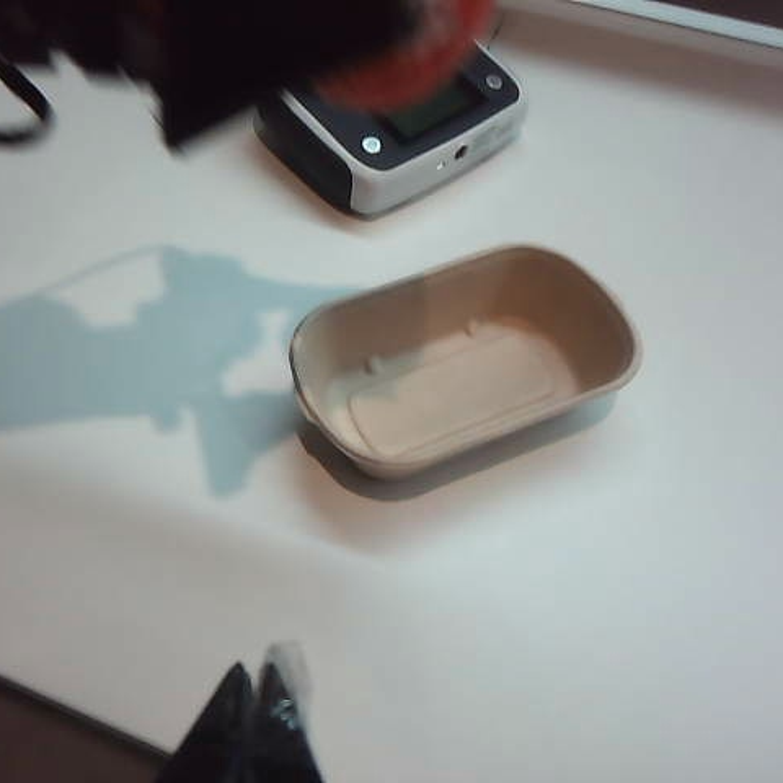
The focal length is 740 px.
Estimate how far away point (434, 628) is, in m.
0.36
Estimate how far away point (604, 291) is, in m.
0.42
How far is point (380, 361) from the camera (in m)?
0.45
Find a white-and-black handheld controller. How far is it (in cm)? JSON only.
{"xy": [364, 162], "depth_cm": 49.2}
